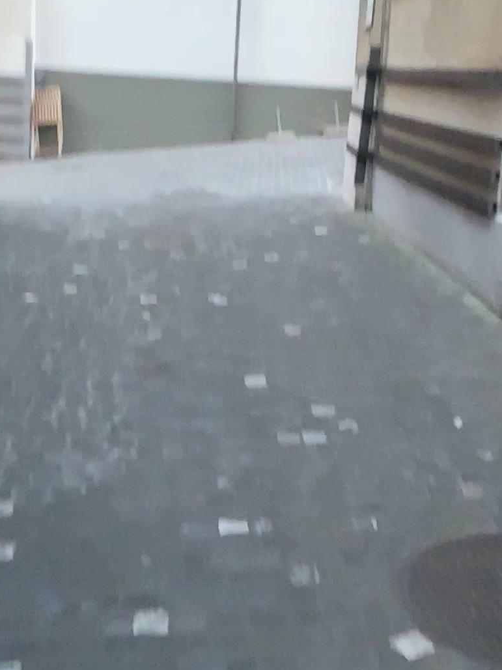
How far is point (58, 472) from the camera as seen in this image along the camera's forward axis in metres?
3.72

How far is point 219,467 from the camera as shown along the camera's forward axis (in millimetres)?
3768

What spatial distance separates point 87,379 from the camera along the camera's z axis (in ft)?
15.4

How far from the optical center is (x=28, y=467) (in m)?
3.76

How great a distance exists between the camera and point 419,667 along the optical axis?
2.54m

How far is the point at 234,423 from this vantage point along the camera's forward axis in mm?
4195

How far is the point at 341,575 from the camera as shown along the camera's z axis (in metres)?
2.99

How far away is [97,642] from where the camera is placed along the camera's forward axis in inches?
105
